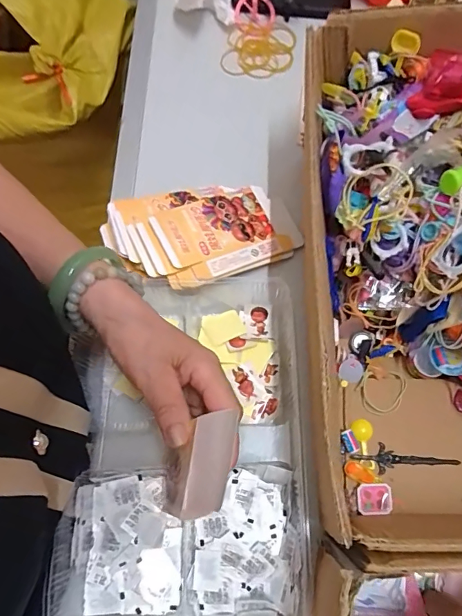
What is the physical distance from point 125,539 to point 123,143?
0.447 meters

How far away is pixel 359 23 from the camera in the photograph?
1.332ft

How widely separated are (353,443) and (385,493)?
55mm

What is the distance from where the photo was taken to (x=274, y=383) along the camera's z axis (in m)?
0.414

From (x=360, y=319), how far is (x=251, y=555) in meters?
0.245

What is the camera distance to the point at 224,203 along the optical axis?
18.66 inches

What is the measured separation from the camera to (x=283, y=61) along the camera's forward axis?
593 mm

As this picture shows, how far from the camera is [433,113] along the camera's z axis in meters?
0.386

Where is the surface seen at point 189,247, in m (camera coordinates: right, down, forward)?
(-0.037, -0.052, 0.445)

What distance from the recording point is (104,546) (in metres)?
0.360

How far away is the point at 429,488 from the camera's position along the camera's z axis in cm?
34.9

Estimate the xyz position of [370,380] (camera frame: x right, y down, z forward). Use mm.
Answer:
(143, 78, 401)

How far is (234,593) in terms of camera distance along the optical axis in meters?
0.324

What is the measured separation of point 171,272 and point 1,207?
0.143 meters

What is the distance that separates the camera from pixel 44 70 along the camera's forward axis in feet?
1.936

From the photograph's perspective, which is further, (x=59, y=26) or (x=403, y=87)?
(x=59, y=26)

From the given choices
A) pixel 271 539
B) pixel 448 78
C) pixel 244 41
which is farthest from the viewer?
pixel 244 41

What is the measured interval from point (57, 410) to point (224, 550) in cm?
17.9

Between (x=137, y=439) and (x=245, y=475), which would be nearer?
(x=245, y=475)

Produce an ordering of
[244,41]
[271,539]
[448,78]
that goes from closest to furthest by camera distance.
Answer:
1. [271,539]
2. [448,78]
3. [244,41]

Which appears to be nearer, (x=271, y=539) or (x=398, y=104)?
(x=271, y=539)

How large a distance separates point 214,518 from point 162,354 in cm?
16.5

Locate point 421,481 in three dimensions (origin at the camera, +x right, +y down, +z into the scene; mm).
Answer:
(181, 167, 353)
